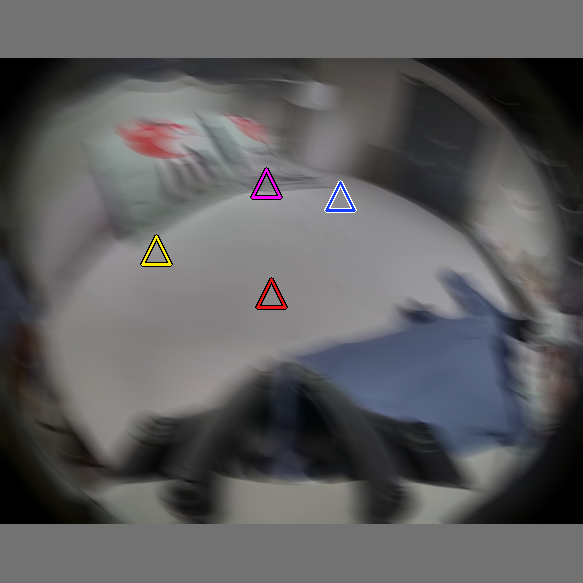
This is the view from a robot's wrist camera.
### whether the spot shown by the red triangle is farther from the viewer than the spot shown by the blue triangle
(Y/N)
N

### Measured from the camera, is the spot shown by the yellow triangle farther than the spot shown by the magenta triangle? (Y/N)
N

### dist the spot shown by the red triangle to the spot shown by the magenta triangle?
44.9 cm

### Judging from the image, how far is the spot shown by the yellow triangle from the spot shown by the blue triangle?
59.2 cm

